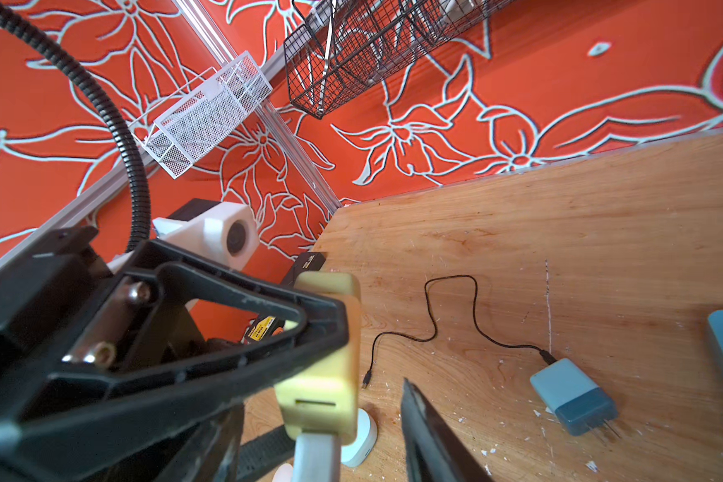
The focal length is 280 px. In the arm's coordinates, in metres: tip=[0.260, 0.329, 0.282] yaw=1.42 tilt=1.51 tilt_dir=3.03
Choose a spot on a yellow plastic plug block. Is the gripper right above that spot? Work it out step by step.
Yellow plastic plug block: at (325, 380)
Where the gripper would land: (325, 400)
Gap right in the image: about 0.002 m
Gap up in the image: about 0.004 m
Image right, in the arm's axes = (cos(yaw), sin(yaw)) = (cos(1.42), sin(1.42)) = (0.150, 0.989)
Image up, in the arm's axes = (-sin(yaw), cos(yaw)) = (-0.989, 0.150)
Move = gap right * image right + gap up * image up = 0.002 * (0.150, 0.989) + 0.004 * (-0.989, 0.150) = (-0.004, 0.003) m
New position = tip + move = (0.260, 0.329) + (-0.004, 0.003) = (0.256, 0.332) m
Distance to move = sqrt((-0.004)^2 + 0.003^2) = 0.005 m
Lined up (within 0.02 m)? 0.005 < 0.02, so yes
